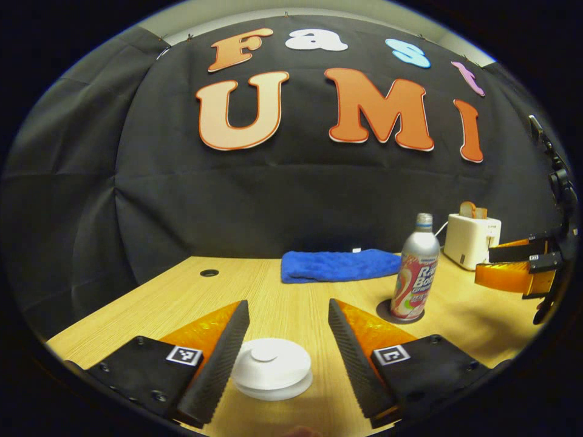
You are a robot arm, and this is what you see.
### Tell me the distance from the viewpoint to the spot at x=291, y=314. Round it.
around 32 centimeters

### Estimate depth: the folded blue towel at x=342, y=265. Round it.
around 50 centimeters

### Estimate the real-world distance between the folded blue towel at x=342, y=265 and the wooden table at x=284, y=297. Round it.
around 20 centimeters

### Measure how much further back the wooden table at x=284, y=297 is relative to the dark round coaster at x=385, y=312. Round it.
around 10 centimeters

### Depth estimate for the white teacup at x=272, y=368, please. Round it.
around 12 centimeters

